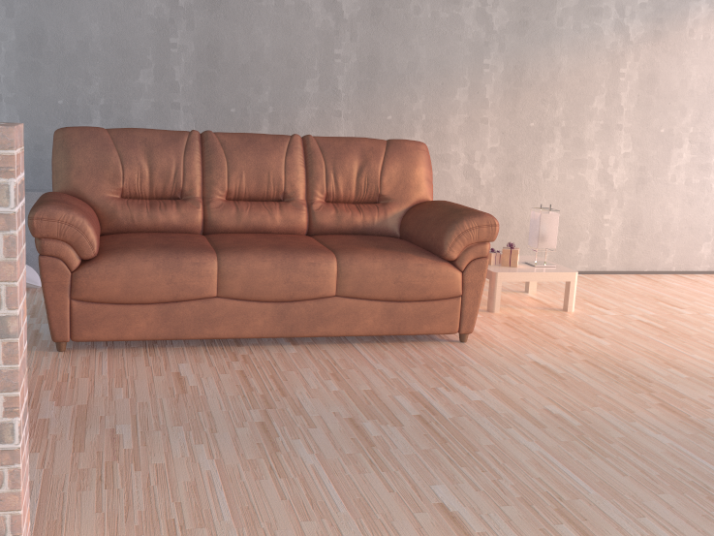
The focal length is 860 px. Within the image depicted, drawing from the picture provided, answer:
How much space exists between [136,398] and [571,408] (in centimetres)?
170

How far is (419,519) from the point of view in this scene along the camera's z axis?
243cm

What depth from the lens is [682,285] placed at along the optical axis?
6.16 metres

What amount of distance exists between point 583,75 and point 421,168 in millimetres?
1935

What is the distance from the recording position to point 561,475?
9.14 feet

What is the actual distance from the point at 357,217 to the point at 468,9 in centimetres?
200

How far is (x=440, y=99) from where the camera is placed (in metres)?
5.84

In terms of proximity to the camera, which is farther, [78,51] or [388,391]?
[78,51]

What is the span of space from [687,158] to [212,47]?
3.58m

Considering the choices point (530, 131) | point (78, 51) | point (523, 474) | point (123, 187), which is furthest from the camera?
point (530, 131)

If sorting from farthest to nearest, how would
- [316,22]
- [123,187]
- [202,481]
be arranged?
[316,22] → [123,187] → [202,481]

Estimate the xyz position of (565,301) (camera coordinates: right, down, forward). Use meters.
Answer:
(1.24, 0.20, 5.15)

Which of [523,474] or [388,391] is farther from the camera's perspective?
[388,391]

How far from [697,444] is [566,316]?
75.2 inches

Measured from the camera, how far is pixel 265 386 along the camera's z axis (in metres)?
3.47

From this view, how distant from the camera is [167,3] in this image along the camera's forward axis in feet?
17.1

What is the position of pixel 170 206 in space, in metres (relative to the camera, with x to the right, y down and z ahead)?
(-0.95, -0.31, 4.37)

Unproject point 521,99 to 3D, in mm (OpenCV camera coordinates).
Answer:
(1142, -1171, 6000)

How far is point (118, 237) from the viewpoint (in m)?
4.14

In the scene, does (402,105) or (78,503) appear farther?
(402,105)

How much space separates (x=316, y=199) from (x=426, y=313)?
3.03 ft

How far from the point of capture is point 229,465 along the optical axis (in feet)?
8.86

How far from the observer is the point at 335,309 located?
160 inches
